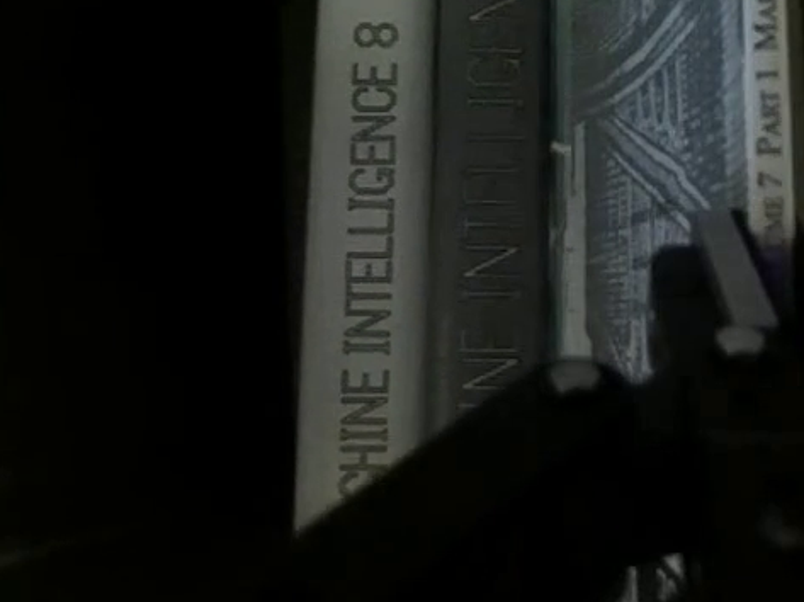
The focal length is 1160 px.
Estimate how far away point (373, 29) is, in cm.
39.9
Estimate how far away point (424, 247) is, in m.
0.386
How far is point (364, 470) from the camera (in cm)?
37.3
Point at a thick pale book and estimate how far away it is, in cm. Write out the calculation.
Location: (364, 274)
Edge pixels: (308, 186), (428, 192)
Span in the image = sqrt((428 - 308)^2 + (192 - 186)^2) = 120 px
Actual span: about 4.1 cm
Distance from the camera = focal length * actual span / span in the image = 1160 * 4.1 / 120 = 39.6 cm
